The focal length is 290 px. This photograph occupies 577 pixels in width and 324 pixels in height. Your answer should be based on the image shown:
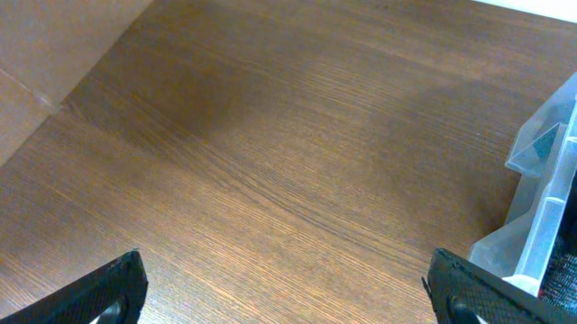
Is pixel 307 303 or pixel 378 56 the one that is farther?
pixel 378 56

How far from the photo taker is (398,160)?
0.35 m

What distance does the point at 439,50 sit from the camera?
416 millimetres

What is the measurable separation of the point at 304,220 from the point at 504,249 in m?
0.19

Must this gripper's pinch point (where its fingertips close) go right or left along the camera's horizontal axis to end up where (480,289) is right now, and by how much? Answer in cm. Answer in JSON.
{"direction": "right", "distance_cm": 4.7}

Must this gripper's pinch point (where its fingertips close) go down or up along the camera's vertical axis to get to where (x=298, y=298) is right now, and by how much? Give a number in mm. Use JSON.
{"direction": "down", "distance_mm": 108}

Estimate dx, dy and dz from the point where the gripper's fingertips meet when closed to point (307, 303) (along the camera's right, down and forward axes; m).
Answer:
(0.019, 0.112, 0.205)

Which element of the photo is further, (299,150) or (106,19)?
(106,19)

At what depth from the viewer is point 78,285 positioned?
0.230 ft

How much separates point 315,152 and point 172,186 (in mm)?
185

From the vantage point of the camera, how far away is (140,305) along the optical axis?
93mm

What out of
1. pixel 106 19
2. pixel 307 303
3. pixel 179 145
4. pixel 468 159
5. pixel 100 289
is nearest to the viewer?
pixel 100 289

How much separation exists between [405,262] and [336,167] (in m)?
0.13

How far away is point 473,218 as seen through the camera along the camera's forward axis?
31.9 cm

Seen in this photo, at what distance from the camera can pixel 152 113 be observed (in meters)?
0.42

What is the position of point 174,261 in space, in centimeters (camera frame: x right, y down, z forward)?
(-13.1, 11.2, 33.0)

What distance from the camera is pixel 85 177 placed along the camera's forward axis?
386 mm

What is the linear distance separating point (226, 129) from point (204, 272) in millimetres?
183

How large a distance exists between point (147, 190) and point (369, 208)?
10.80 inches

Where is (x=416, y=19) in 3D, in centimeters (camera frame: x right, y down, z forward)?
(19.3, -22.0, 44.5)

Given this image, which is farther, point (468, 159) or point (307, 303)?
point (468, 159)

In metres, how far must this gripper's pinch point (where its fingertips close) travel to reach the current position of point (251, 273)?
0.24

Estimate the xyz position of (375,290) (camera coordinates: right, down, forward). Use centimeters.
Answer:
(8.8, 13.1, 29.9)

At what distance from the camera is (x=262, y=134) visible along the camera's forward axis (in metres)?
0.39

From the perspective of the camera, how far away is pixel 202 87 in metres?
0.43

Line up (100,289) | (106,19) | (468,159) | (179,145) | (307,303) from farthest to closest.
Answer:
(106,19) > (179,145) > (468,159) > (307,303) > (100,289)

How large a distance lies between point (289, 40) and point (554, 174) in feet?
1.21
